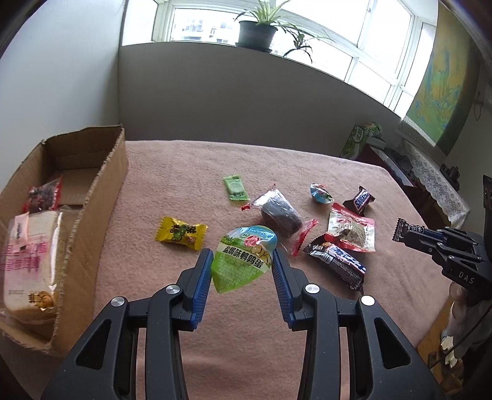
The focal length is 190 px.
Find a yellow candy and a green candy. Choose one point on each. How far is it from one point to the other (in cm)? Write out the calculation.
Yellow candy: pixel (181, 232), depth ~ 17.6 cm
Green candy: pixel (235, 187), depth ~ 24.2 cm
Offset in the image plane ~ 7.0 cm
Depth offset = 24.2 - 17.6 = 6.6 cm
Distance = sqrt(offset in the image plane**2 + depth offset**2) = sqrt(7.0**2 + 6.6**2) = 9.6 cm
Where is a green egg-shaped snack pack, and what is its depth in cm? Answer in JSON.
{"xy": [243, 261], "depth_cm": 10.6}
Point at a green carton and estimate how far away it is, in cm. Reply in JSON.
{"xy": [359, 141], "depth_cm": 80.1}
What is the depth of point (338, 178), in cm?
33.0
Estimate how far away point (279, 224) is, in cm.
19.2
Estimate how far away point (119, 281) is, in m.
0.131
